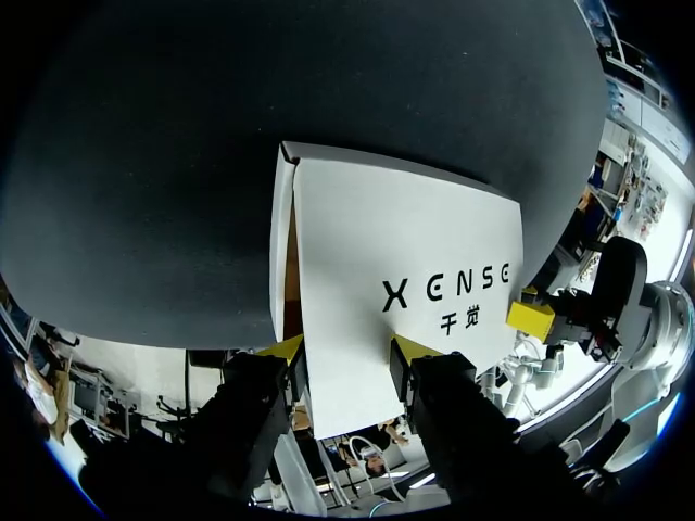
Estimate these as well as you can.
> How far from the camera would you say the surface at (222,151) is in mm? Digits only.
105
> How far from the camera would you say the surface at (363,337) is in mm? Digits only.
117
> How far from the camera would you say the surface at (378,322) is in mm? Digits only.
120
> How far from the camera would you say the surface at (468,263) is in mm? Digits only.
144
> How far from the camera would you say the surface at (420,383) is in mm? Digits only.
75
